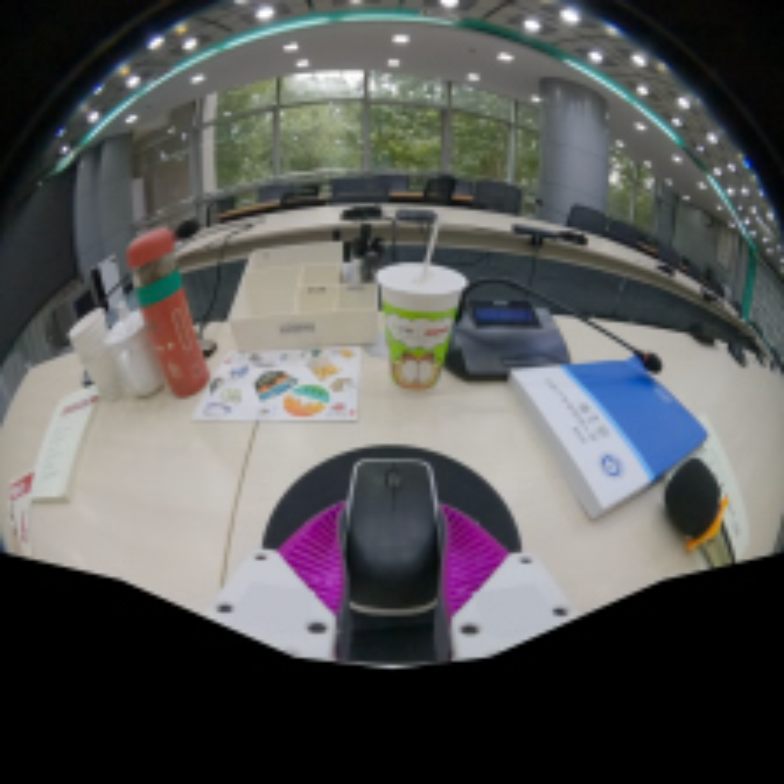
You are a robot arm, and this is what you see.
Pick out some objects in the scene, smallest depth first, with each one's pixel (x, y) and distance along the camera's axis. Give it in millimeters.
red bottle: [152, 257], 231 mm
white cup: [418, 306], 276 mm
blue and white book: [614, 428], 281 mm
black conference microphone: [190, 225], 306 mm
sticker sheet: [271, 383], 372 mm
beige storage box: [281, 302], 429 mm
black conference microphone: [537, 239], 1307 mm

